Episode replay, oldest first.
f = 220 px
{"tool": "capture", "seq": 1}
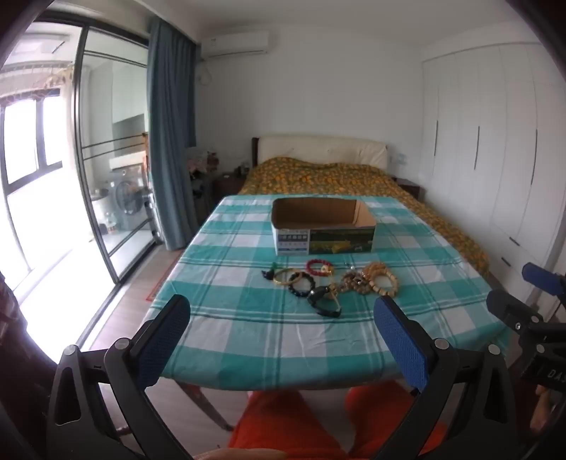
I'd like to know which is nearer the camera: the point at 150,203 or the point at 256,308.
point at 256,308
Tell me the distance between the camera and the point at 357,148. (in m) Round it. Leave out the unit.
2.4
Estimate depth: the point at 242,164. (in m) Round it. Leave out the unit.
2.7
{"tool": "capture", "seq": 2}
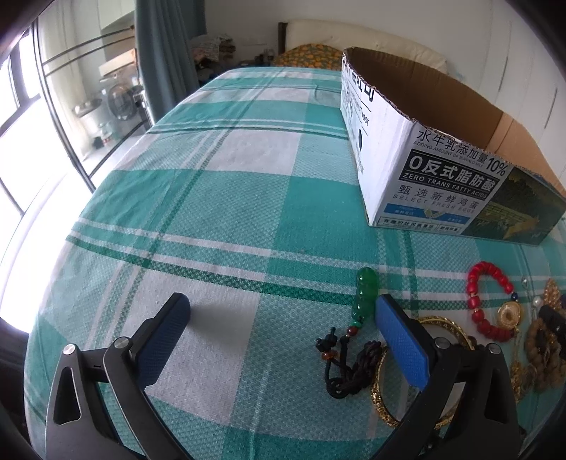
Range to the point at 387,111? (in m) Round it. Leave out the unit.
0.1
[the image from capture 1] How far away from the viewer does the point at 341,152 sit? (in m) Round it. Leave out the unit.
2.5
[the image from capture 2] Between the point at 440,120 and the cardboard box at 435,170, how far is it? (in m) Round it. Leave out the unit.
0.2
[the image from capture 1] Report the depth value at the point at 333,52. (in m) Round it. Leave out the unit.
2.0
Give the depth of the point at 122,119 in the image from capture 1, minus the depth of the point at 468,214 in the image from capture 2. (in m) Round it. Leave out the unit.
1.8
